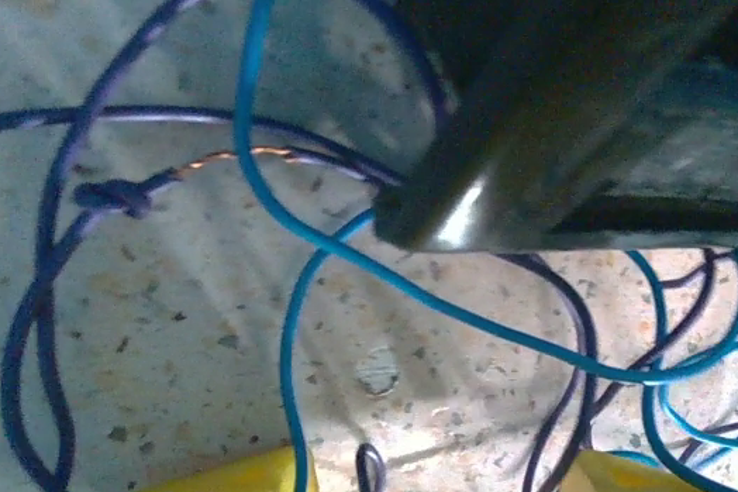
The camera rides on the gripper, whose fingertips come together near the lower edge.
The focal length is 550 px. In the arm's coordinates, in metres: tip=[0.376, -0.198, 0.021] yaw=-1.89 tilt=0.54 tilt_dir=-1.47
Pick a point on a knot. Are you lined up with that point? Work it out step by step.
Knot: pixel (127, 198)
Where the gripper would land: (408, 448)
Offset right in the picture ~ -0.039 m
Offset up in the picture ~ 0.049 m
Picture right, in the arm's axes = (cos(yaw), sin(yaw)) = (cos(-1.89), sin(-1.89)) = (-0.314, -0.949)
Picture up, in the arm's axes = (-sin(yaw), cos(yaw)) = (0.949, -0.314)
Move = offset right * picture right + offset up * picture up = -0.039 * (-0.314, -0.949) + 0.049 * (0.949, -0.314) = (0.059, 0.022) m
New position = tip + move = (0.376, -0.198) + (0.059, 0.022) = (0.435, -0.176) m
Distance to move = sqrt(0.059**2 + 0.022**2) = 0.063 m
Lined up (within 0.02 m)? 0.063 >= 0.02, so no
